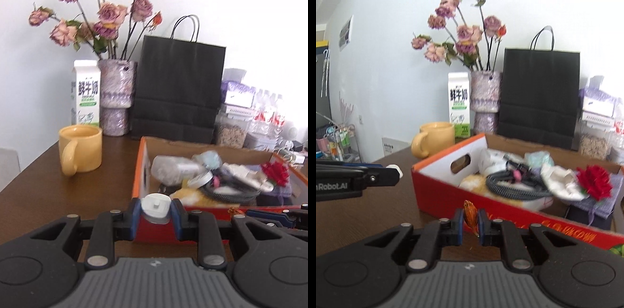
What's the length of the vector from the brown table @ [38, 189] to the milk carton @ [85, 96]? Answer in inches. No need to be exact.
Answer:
~12 inches
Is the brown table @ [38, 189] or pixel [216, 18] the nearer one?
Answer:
the brown table @ [38, 189]
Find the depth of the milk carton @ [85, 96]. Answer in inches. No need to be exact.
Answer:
~20 inches
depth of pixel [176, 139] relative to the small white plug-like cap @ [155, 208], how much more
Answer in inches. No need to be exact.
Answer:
~19 inches
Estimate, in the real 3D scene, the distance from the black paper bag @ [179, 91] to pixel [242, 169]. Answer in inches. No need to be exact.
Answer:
~13 inches
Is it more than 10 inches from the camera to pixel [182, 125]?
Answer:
yes
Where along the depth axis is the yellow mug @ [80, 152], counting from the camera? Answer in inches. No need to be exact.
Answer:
~15 inches
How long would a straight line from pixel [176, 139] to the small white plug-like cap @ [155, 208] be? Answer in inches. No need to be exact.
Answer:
~20 inches
